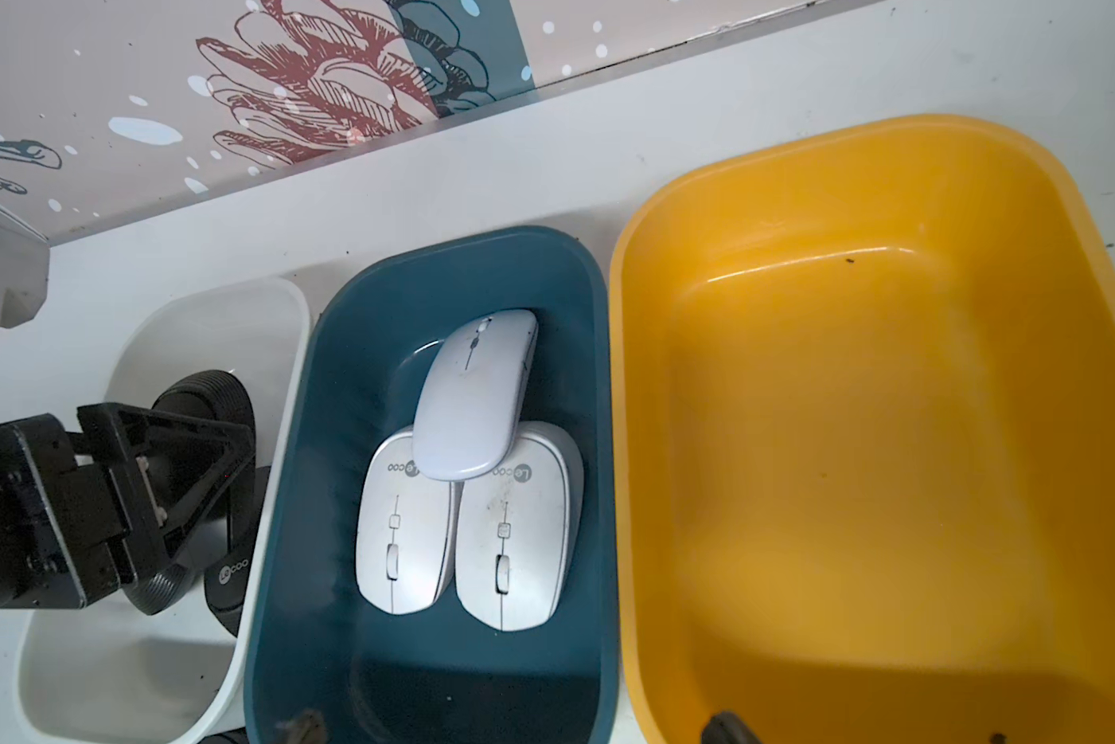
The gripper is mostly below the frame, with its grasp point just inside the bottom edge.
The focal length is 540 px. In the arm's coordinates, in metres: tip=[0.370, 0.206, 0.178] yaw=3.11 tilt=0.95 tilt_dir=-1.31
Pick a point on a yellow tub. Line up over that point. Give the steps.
Yellow tub: at (929, 558)
Going straight down, the gripper lands at: (625, 724)
Gap right in the image ≈ 0.115 m
Gap up in the image ≈ 0.057 m
Image right, in the arm's axes = (cos(yaw), sin(yaw)) = (cos(3.11), sin(3.11)) = (-1.000, 0.032)
Image up, in the arm's axes = (-sin(yaw), cos(yaw)) = (-0.032, -1.000)
Move = gap right · image right + gap up · image up = 0.115 · (-1.000, 0.032) + 0.057 · (-0.032, -1.000) = (-0.117, -0.053) m
Goal = tip + move = (0.370, 0.206) + (-0.117, -0.053) = (0.253, 0.153) m
Distance to move = √((-0.117)² + (-0.053)²) = 0.128 m
Lined up before moving (within 0.02 m)? 0.128 ≥ 0.02, so no
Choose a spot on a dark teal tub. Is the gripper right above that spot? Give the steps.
Dark teal tub: at (467, 714)
Going straight down, the gripper lands at: (625, 724)
Gap right in the image ≈ -0.088 m
Gap up in the image ≈ 0.000 m
Image right, in the arm's axes = (cos(yaw), sin(yaw)) = (cos(3.11), sin(3.11)) = (-1.000, 0.032)
Image up, in the arm's axes = (-sin(yaw), cos(yaw)) = (-0.032, -1.000)
Move = gap right · image right + gap up · image up = -0.088 · (-1.000, 0.032) + 0.000 · (-0.032, -1.000) = (0.088, -0.003) m
Goal = tip + move = (0.370, 0.206) + (0.088, -0.003) = (0.458, 0.203) m
Distance to move = √(0.088² + (-0.003)²) = 0.088 m
Lined up (within 0.02 m)? 0.088 ≥ 0.02, so no
